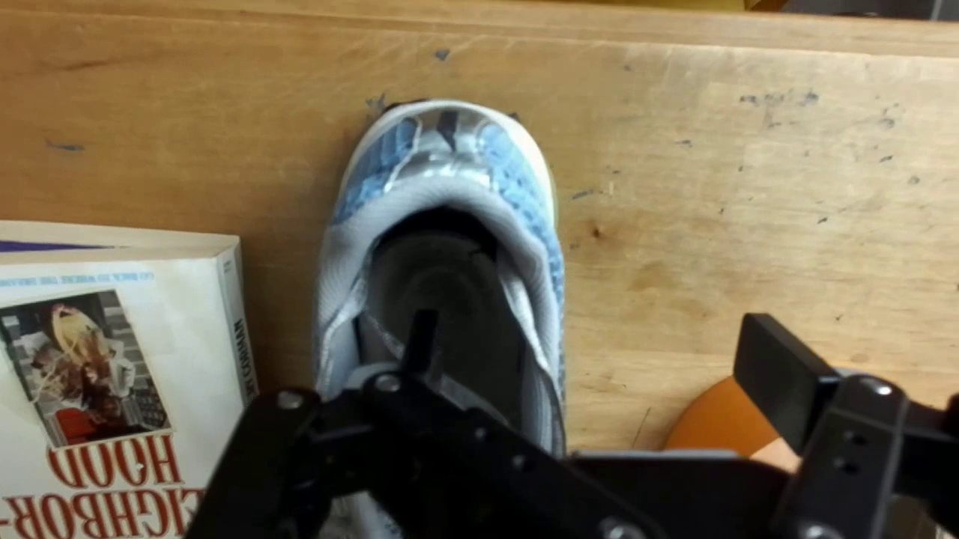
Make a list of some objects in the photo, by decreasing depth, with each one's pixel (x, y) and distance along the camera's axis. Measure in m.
orange round object: [723, 417]; 0.235 m
white paperback book: [126, 374]; 0.198 m

